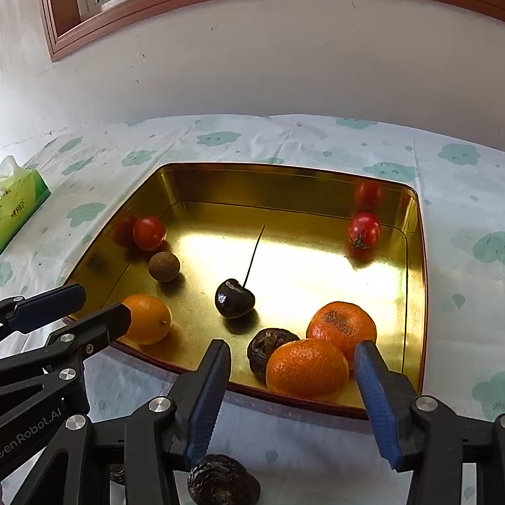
Report the depth value at the dark cherry located at (235,299). Use cm. Number only.
19.3
What would you say the width of the dark cherry located at (235,299) is, in cm? Number only.
2.6
Determine whether the orange fruit located at (152,318) or the brown fruit located at (162,266) is closer to the camera.
orange fruit
